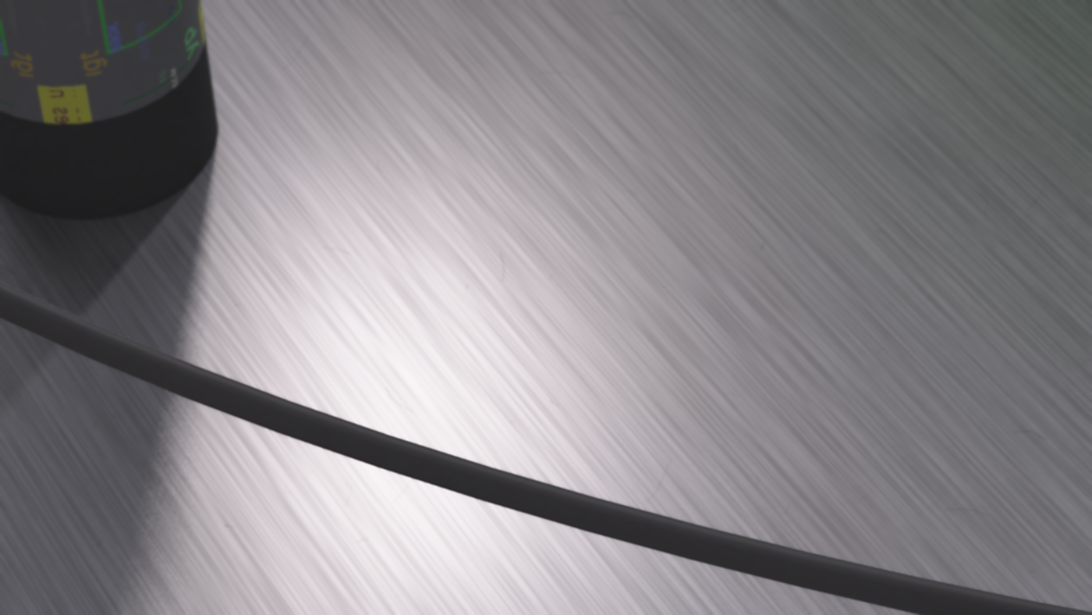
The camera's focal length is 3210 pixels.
* **measured depth of the surface at (197, 146):** 100 cm
* **measured depth of the surface at (846, 507):** 90 cm
* **measured depth of the surface at (622, 180):** 100 cm
